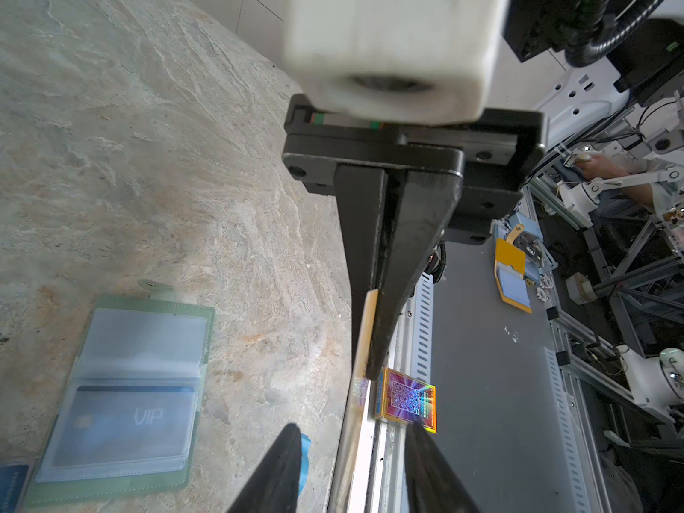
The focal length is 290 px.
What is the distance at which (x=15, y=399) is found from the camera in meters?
0.23

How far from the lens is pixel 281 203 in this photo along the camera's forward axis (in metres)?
0.46

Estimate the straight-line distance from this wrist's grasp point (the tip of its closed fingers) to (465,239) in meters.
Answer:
0.11

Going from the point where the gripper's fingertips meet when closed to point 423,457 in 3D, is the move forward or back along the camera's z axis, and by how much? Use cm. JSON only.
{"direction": "back", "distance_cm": 2.0}

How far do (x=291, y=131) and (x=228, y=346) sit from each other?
0.27 m

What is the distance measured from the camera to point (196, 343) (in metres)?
0.30

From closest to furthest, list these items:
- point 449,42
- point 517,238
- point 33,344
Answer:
point 449,42 < point 33,344 < point 517,238

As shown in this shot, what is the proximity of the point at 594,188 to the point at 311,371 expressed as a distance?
1.40m

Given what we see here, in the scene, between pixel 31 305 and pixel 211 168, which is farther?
pixel 211 168

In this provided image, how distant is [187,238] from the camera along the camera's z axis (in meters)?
0.36

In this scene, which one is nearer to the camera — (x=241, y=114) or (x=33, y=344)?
(x=33, y=344)

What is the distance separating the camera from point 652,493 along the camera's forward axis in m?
0.68

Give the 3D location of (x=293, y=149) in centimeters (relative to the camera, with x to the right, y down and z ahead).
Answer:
(-2.0, -4.0, 12.0)

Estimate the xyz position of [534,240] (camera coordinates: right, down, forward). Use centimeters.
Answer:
(57.9, -4.1, 84.3)

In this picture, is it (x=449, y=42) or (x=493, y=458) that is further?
(x=493, y=458)

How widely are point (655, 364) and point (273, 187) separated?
1.07m

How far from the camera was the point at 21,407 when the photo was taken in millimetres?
230

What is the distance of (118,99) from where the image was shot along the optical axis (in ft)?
1.32

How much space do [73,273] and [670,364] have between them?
123.8cm

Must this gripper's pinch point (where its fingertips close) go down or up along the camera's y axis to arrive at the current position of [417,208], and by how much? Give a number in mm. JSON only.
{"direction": "up", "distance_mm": 72}

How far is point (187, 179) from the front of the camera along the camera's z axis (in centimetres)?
39.6

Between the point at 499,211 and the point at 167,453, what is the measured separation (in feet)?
1.03

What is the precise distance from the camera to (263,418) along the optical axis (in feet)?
1.00

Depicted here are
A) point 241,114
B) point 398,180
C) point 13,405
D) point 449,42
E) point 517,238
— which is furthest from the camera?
point 517,238

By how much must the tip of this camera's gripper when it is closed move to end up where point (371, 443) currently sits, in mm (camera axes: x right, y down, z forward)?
(35, 165, 258)

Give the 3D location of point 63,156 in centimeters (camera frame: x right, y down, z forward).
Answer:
(-30.8, -10.4, 33.5)

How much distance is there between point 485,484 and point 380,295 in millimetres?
457
